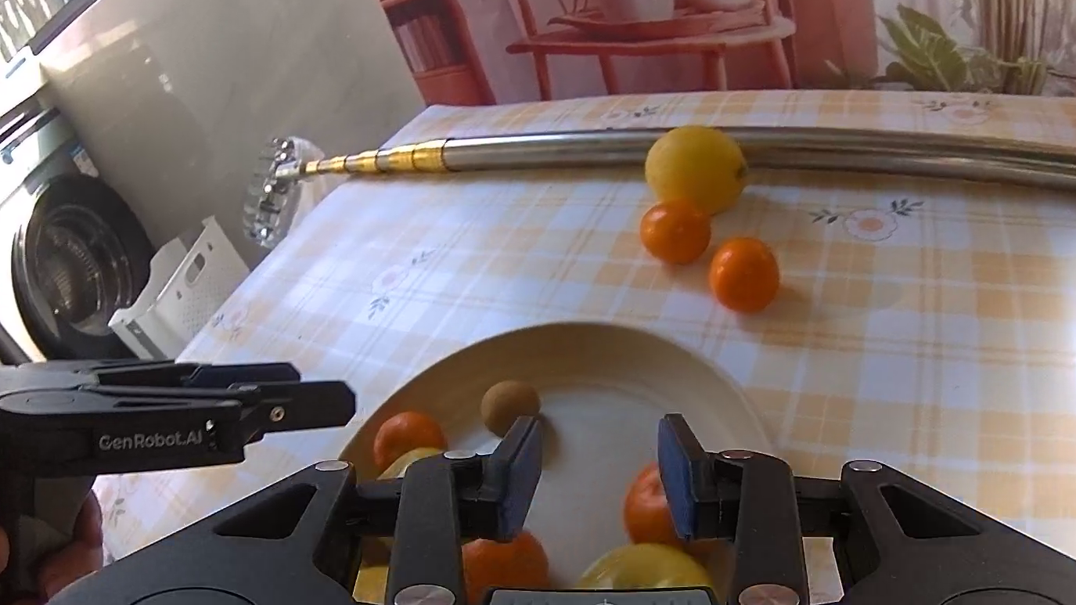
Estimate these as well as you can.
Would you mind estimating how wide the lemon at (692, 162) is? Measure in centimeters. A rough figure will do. The lemon at (692, 162): about 6 centimeters.
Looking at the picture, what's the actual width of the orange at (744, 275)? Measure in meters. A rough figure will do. The orange at (744, 275): about 0.03 meters.
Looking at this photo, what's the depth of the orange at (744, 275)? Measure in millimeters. Depth: 271 millimeters.
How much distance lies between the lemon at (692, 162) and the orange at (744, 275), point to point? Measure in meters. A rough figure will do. About 0.09 meters.
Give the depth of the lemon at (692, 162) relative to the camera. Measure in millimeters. It's roughly 325 millimeters from the lens.
